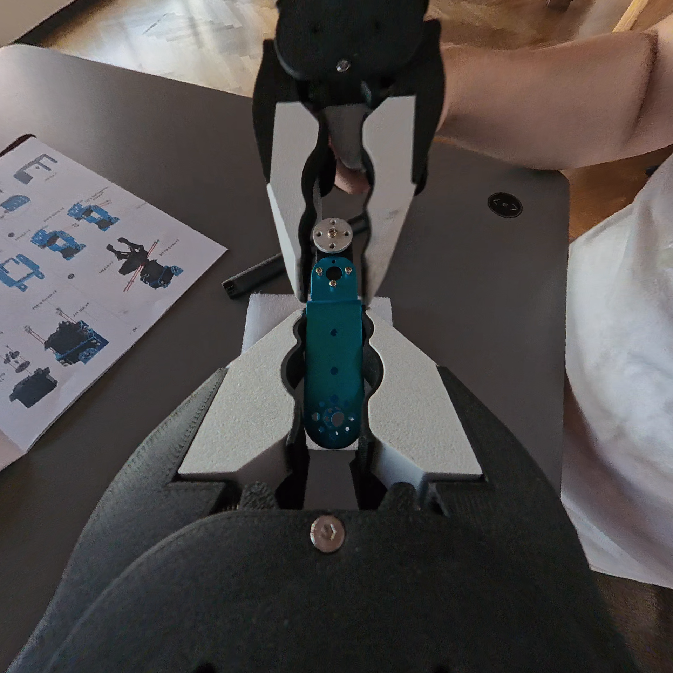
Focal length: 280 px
> Less than 10 centimetres from the camera: is that where the surface at 653,519 is? (yes/no)
no
> Has the surface at 552,113 got more than 10 centimetres of space between it and the camera? (yes/no)
yes
> Please estimate how far the surface at 552,113 lies from the surface at 76,121.
50.2 centimetres
> Which is farther from the spot the photo was taken from, the surface at 76,121 or the surface at 577,565?
the surface at 76,121
> what depth is the surface at 251,19 at
256.9 centimetres
> What's the depth to the surface at 581,213?
172.2 centimetres
> Find the distance between the surface at 182,374 and the camera.
21.8 centimetres
